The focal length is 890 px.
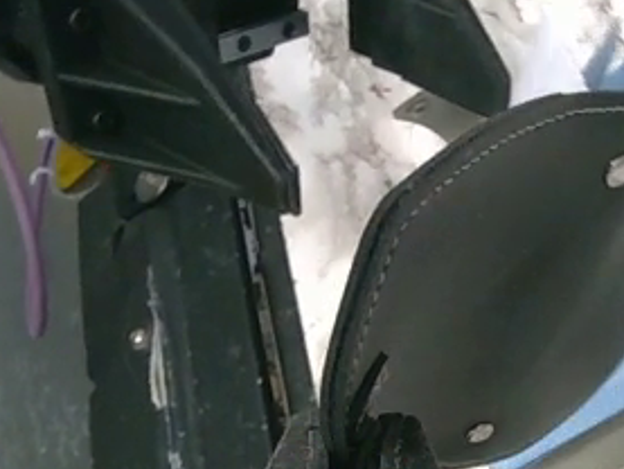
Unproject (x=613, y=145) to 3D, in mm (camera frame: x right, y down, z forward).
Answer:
(54, -16, 154)

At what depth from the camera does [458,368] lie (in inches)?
6.52

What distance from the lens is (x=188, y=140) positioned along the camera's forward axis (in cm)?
25.8

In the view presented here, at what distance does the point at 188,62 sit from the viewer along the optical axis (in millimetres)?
241

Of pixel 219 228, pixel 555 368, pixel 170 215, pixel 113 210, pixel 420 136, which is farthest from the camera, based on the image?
pixel 113 210

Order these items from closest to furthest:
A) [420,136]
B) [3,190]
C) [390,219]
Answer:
[390,219] < [420,136] < [3,190]

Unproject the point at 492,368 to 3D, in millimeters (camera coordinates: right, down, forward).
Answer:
(36, 27, 172)

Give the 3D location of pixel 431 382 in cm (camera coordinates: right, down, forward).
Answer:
(2.2, 2.8, 16.2)

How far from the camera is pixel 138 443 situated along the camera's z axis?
0.472m

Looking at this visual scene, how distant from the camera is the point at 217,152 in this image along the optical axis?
0.250 metres

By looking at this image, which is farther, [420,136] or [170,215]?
[170,215]

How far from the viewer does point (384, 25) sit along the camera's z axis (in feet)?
1.026

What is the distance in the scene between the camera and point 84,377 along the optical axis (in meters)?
0.528

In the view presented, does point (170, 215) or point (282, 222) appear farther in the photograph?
point (170, 215)

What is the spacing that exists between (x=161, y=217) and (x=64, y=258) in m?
0.094

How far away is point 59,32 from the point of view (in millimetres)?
260

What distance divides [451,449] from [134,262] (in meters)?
0.382

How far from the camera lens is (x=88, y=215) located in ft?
1.938

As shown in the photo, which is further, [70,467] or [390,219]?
[70,467]

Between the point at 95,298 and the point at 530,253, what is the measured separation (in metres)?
0.431

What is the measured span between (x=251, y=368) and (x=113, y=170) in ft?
0.672

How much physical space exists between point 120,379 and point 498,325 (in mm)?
372

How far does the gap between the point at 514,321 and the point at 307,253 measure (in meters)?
0.281
